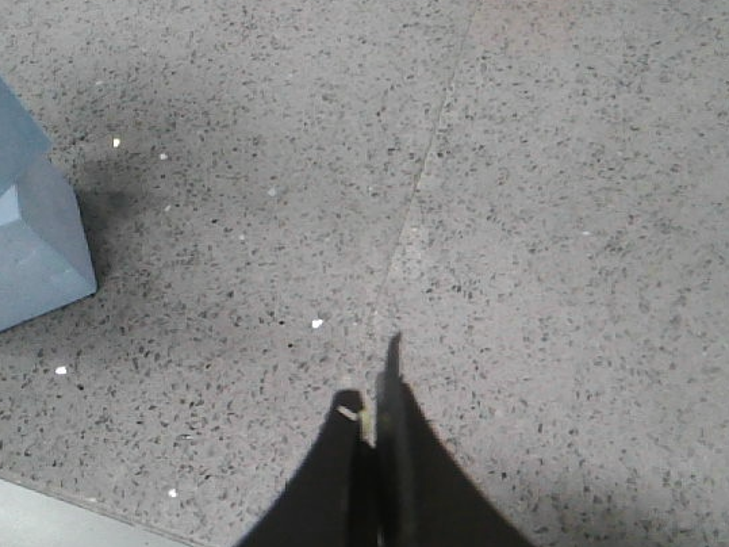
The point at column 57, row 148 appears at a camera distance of 0.321 m.
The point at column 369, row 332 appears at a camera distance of 0.257 m.
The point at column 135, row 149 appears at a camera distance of 0.315 m.
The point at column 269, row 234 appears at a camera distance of 0.284 m.
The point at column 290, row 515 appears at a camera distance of 0.077 m.
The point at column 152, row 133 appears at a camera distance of 0.319 m.
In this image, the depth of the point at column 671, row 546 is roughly 0.212 m.
